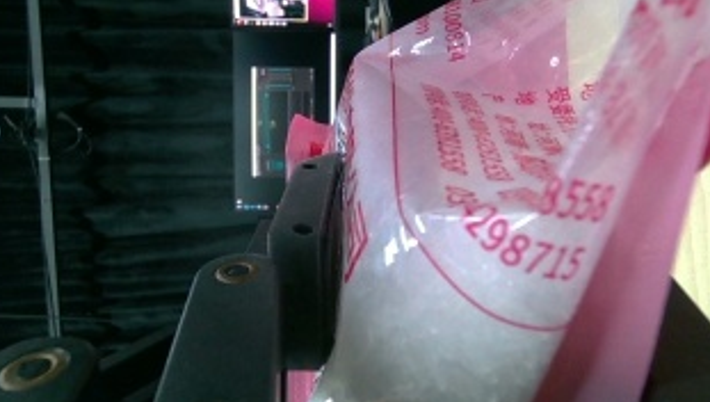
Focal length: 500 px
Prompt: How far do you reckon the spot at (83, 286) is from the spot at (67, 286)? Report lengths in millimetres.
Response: Going straight from the spot at (83, 286) to the spot at (67, 286) covers 74 millimetres.

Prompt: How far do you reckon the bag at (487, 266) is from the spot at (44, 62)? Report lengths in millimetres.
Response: Going straight from the bag at (487, 266) to the spot at (44, 62) covers 2535 millimetres.

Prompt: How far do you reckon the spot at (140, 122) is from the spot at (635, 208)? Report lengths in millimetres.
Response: Going straight from the spot at (140, 122) to the spot at (635, 208) covers 2328 millimetres.

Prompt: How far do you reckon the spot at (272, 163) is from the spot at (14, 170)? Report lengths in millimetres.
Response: Going straight from the spot at (272, 163) to the spot at (14, 170) covers 1205 millimetres.

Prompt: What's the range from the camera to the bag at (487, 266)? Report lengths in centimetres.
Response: The estimated depth of the bag at (487, 266) from the camera is 6.4 centimetres.

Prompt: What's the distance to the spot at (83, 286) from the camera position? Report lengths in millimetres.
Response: The distance between the lens and the spot at (83, 286) is 2283 millimetres.

